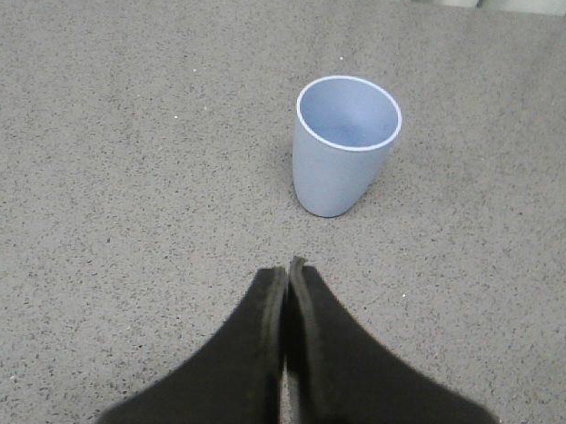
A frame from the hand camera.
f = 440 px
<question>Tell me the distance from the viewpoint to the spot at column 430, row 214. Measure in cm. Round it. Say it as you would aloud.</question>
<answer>Forty-one centimetres.</answer>
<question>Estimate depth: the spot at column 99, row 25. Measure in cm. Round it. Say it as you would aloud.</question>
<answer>Fifty-two centimetres.</answer>
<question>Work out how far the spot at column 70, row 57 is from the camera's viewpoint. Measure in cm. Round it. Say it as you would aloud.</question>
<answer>Forty-eight centimetres.</answer>
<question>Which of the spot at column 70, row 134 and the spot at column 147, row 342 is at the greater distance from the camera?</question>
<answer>The spot at column 70, row 134.</answer>
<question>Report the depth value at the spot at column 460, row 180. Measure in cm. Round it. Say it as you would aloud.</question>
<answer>Forty-four centimetres.</answer>
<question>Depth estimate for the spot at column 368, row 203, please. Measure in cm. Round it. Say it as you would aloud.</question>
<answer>Forty-one centimetres.</answer>
